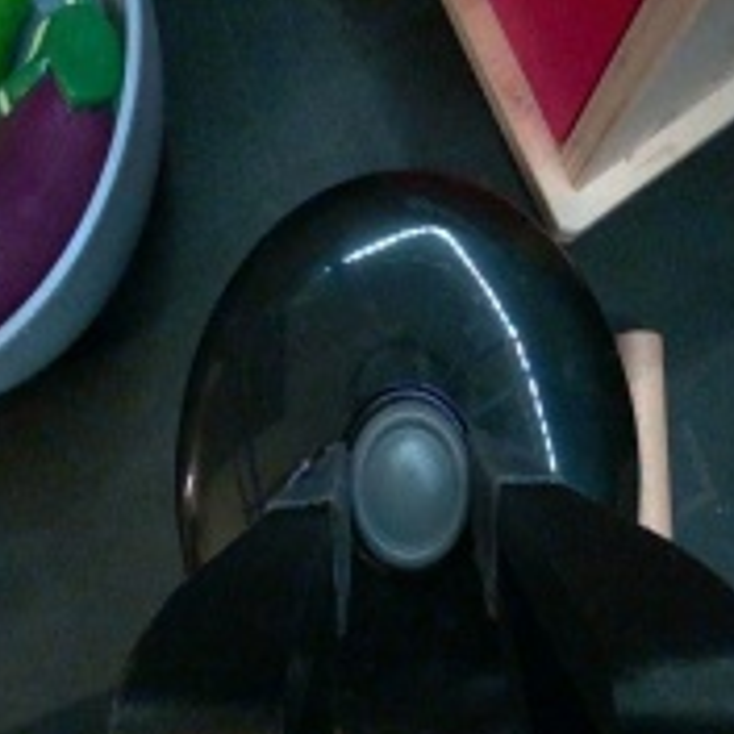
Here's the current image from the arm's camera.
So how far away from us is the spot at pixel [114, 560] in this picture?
182 mm
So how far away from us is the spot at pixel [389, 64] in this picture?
207 mm
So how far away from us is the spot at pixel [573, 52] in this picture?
168 mm
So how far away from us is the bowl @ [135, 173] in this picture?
148 mm
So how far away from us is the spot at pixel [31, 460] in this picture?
186 mm
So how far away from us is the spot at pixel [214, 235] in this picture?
197 mm
